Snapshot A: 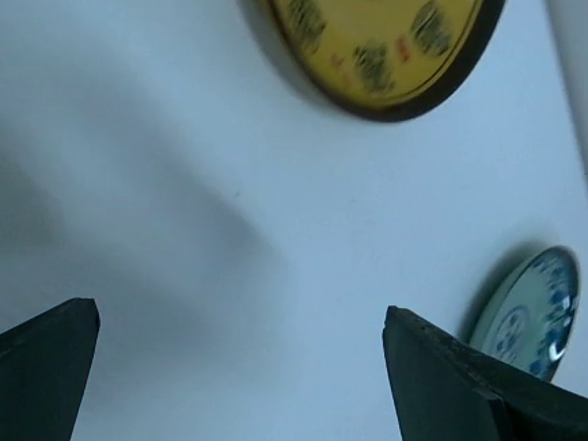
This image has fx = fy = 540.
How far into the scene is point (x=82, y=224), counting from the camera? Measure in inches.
6.2 inches
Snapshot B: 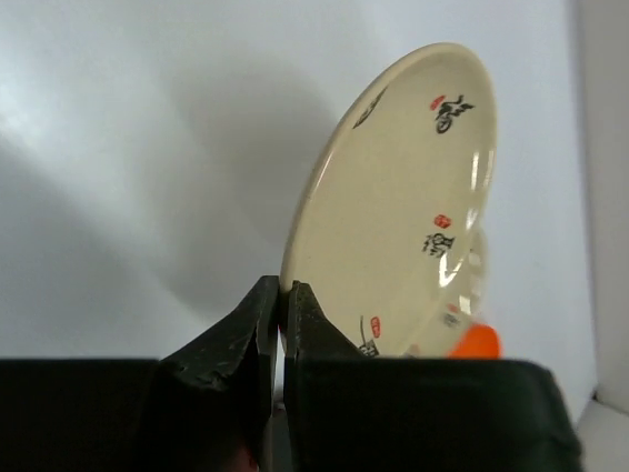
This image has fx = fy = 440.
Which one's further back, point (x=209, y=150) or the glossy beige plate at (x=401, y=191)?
point (x=209, y=150)
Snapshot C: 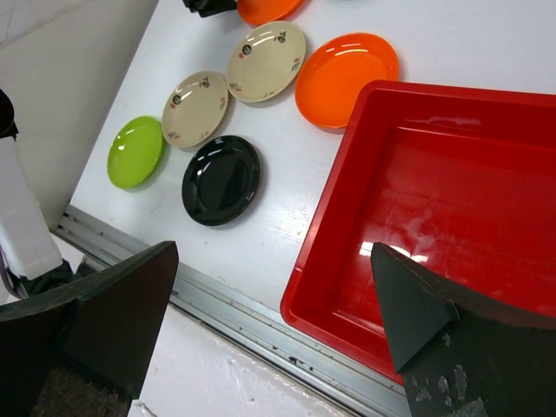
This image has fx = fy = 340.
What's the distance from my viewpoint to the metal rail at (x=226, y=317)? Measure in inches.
19.3 inches
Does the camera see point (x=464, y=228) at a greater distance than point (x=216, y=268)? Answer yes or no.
no
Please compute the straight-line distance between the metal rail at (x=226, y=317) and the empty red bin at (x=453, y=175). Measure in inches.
14.0 inches
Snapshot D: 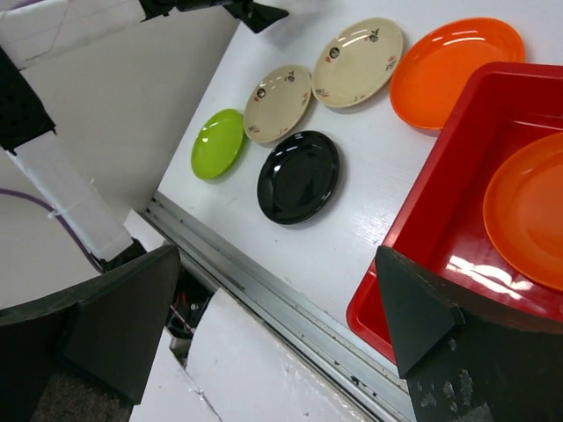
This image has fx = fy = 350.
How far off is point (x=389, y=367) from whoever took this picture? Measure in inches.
14.7 inches
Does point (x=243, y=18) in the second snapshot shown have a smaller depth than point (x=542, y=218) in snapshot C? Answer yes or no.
yes
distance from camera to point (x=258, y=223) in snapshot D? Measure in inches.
22.0 inches
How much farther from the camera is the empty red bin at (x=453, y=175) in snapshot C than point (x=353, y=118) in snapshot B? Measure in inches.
9.9 inches
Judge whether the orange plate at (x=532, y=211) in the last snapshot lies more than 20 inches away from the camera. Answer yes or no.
no
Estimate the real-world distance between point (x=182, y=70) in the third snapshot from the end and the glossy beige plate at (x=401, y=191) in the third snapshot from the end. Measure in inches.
4.8 inches
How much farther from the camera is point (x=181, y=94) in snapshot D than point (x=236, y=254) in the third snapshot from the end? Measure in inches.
21.9 inches
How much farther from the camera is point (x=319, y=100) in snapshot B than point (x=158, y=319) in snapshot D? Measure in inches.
5.5 inches
